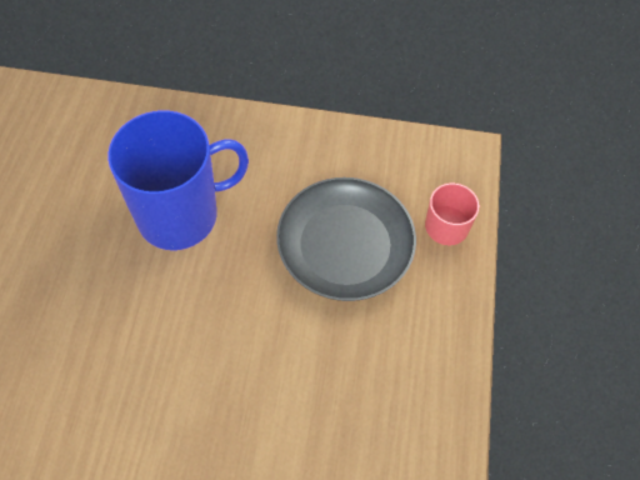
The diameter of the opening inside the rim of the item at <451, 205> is 1.8 inches.
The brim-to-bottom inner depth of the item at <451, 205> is 1.7 inches.
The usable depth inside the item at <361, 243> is 0.7 inches.
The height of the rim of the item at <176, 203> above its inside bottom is 4.7 inches.
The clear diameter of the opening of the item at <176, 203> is 3.6 inches.
